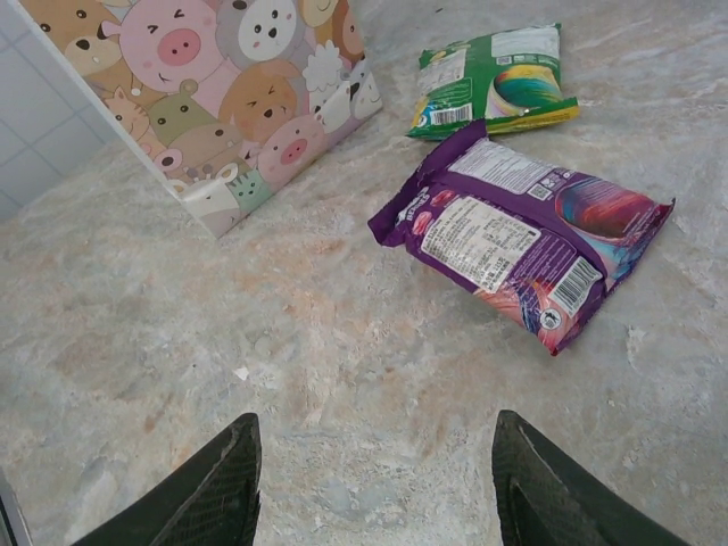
**Question:** Give the lateral move that would center the gripper on the purple packet at (535, 236). (in centimeters)
**Answer:** Right: 9.4 centimetres.

**Question:** Does the TCP fall short of the purple packet at (535, 236) after 10 centimetres along its heading?
**Answer:** Yes.

